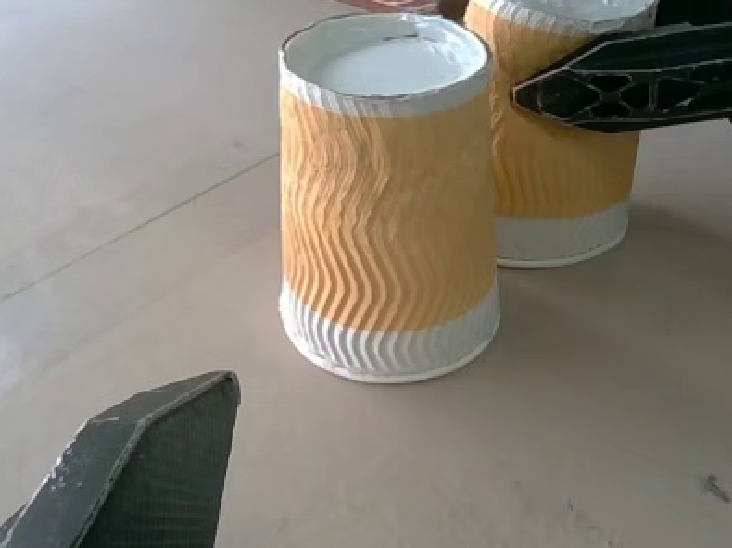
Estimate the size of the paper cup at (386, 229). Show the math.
True span ≈ 10.4 cm
Opposite edges: (377, 15), (393, 382)
Span in the image = √((393 - 377)² + (382 - 15)²) = 367 px
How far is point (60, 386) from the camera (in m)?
0.214
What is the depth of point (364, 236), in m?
0.198
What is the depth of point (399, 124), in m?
0.179
